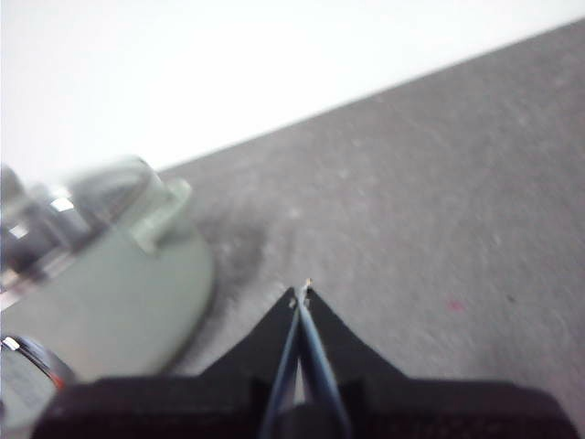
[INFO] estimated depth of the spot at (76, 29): 0.730 m
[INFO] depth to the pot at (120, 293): 0.308 m
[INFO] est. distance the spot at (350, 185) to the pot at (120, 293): 0.296 m
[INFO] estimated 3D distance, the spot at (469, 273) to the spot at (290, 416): 0.272 m
